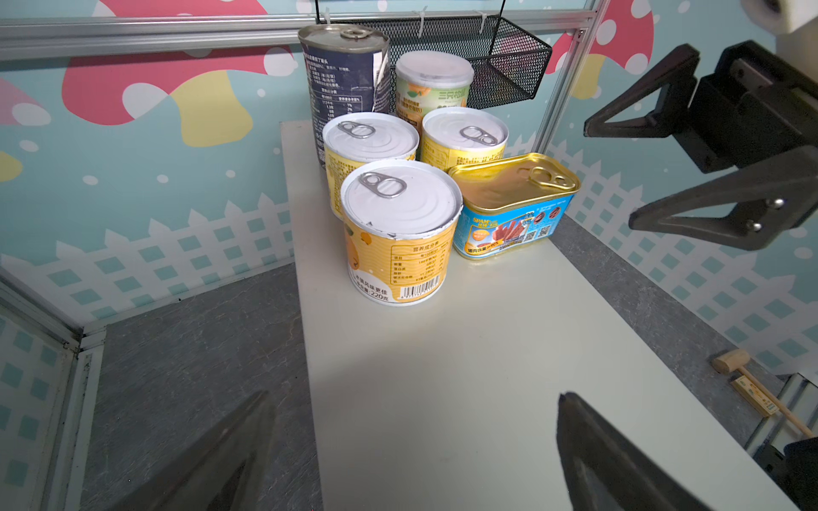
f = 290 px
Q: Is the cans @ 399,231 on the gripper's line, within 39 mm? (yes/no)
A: Yes.
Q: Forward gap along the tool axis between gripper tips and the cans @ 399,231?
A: The cans @ 399,231: 83 mm.
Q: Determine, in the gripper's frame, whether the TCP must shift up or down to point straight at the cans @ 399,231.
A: Go up.
